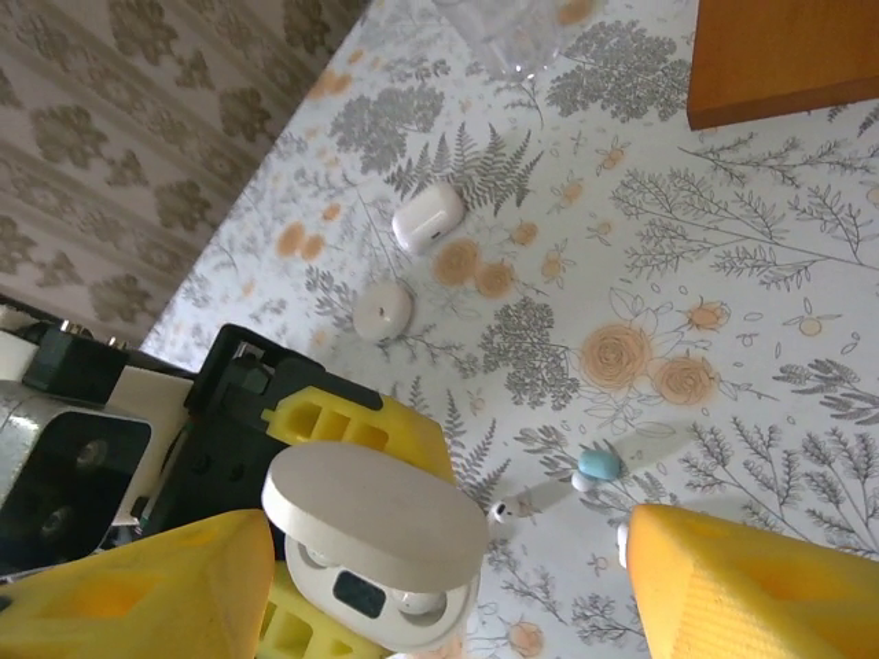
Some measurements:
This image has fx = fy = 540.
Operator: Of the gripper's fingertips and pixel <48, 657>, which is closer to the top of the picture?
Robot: the gripper's fingertips
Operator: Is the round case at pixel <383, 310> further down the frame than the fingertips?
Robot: no
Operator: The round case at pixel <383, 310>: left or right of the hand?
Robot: left
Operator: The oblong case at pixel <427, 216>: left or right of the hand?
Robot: left
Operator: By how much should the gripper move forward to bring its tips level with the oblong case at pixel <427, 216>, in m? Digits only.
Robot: 0.35
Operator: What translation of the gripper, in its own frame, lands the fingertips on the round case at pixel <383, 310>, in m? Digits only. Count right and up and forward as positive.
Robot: -0.04, -0.09, 0.30
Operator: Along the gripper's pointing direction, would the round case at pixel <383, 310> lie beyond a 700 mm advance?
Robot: no
